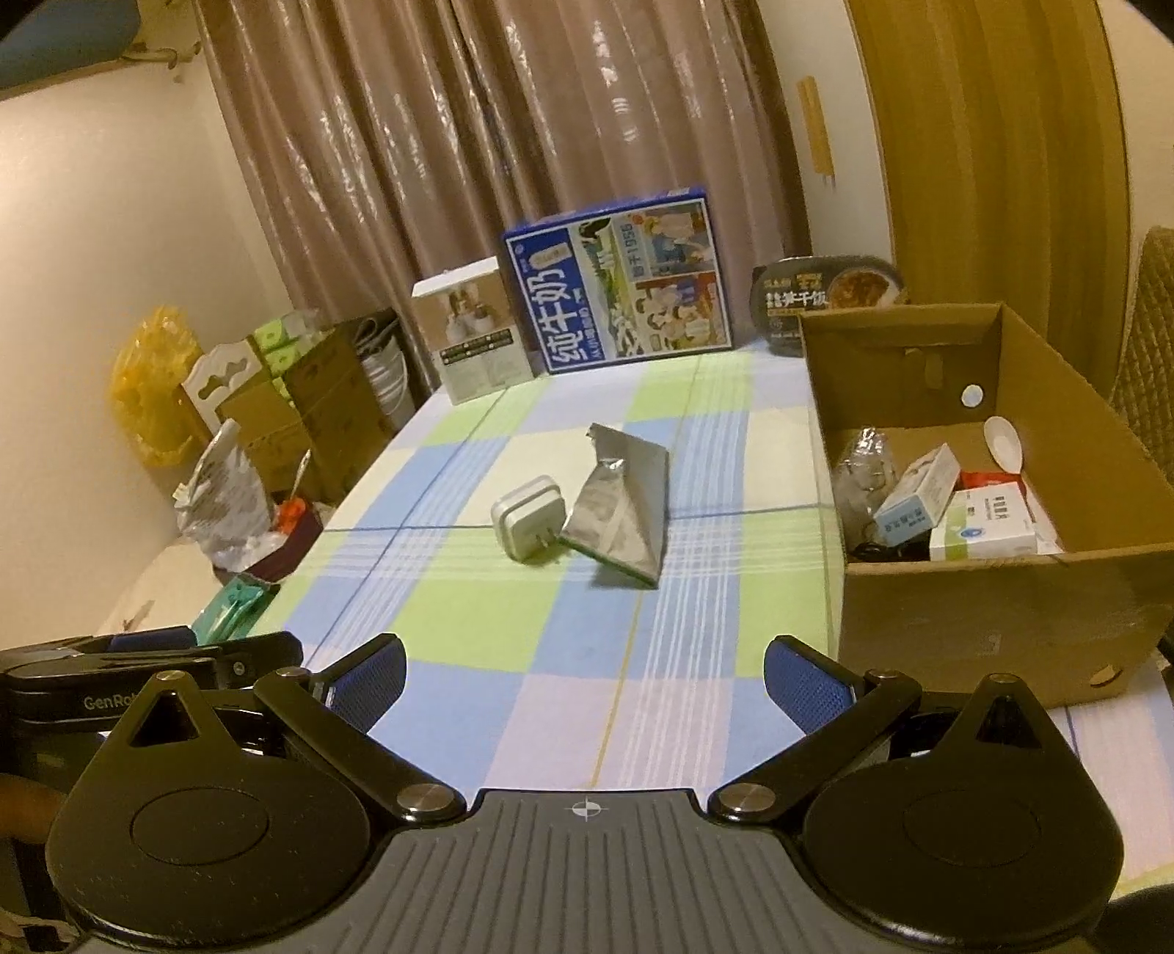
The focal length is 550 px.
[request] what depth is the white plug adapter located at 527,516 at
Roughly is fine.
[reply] roughly 0.45 m
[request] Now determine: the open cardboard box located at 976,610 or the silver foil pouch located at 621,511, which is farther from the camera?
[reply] the silver foil pouch
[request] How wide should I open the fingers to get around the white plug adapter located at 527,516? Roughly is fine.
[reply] roughly 0.06 m
